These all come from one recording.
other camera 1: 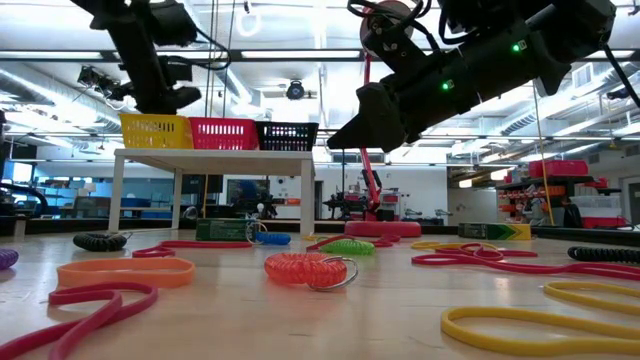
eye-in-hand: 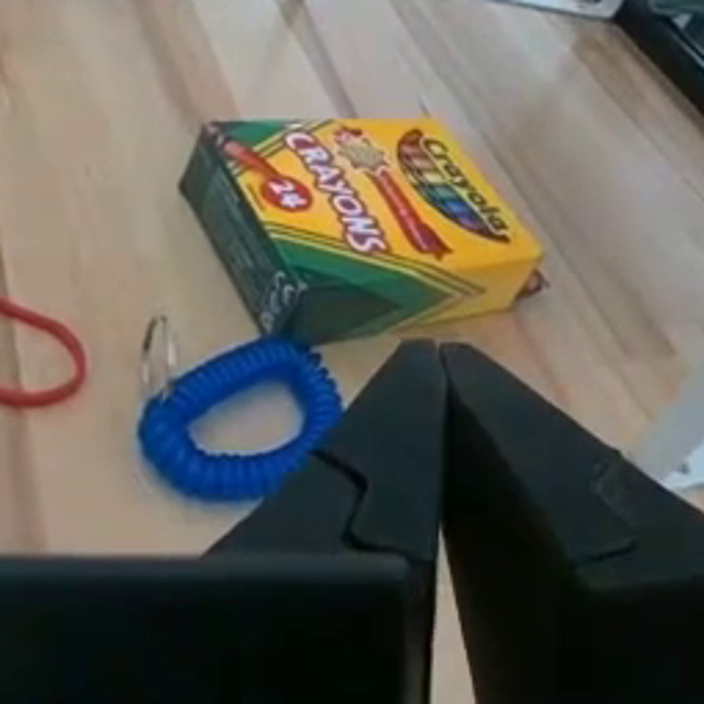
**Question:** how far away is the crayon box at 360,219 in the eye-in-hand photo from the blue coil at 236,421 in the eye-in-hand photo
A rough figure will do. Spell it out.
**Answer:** seventy-three millimetres

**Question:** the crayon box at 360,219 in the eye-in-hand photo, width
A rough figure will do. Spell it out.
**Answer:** one hundred eight millimetres

